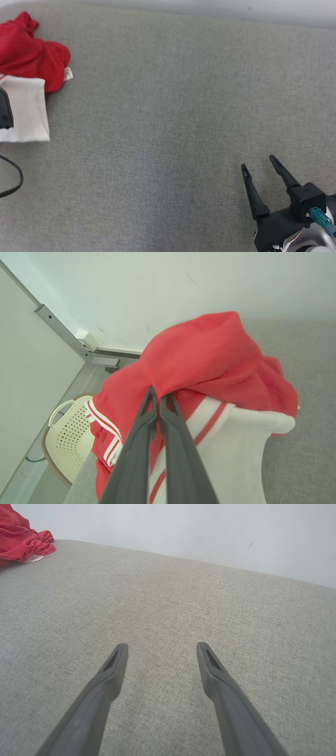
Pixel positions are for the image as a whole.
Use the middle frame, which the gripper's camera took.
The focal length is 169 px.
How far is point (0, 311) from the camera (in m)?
0.513
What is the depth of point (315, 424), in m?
0.167
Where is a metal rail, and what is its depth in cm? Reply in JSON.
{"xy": [62, 331], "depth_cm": 69.5}
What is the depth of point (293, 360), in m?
0.217
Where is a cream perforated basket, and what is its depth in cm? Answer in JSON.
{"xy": [70, 437], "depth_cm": 66.5}
